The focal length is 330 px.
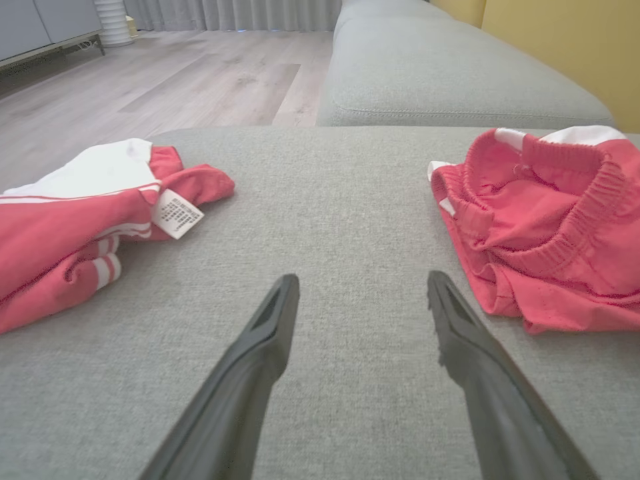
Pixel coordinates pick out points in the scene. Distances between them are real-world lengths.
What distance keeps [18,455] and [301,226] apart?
7.21 inches

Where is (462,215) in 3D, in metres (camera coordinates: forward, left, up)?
(0.189, -0.086, 0.015)

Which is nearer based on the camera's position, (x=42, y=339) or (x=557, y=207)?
(x=557, y=207)

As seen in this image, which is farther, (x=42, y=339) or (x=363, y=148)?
(x=363, y=148)

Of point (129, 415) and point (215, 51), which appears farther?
point (215, 51)

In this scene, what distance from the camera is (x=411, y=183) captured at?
268mm

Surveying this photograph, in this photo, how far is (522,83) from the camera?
57.2cm

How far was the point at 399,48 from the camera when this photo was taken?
2.478 feet

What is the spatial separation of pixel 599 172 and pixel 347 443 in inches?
6.98

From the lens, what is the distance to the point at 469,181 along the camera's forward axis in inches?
7.90

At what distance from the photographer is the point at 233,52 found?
249.0cm

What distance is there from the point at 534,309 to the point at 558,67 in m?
0.92

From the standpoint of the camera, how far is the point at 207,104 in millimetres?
1607

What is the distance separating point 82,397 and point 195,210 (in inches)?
4.94

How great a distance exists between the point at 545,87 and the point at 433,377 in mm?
654

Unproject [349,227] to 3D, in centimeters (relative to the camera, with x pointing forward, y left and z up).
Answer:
(23.1, -2.1, 0.9)

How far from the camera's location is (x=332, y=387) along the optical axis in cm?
15.2

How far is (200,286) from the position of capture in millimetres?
204

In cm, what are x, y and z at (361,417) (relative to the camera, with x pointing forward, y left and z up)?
(14.1, -1.8, -7.9)

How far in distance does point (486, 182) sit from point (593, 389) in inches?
5.29

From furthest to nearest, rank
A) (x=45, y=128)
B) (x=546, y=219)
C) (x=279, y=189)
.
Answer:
(x=45, y=128)
(x=279, y=189)
(x=546, y=219)

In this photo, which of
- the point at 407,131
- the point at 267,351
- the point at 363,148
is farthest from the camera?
the point at 407,131

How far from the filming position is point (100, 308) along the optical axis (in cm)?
20.0
